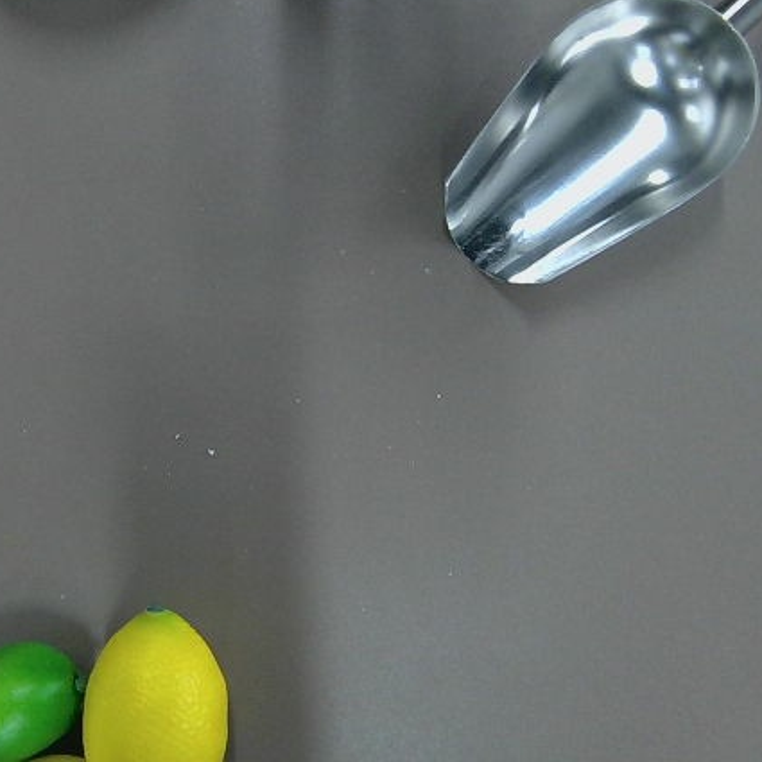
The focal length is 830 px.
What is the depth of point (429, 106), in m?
0.429
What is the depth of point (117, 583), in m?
0.428
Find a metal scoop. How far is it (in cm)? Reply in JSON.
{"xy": [630, 115], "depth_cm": 38.8}
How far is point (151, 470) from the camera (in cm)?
43.1
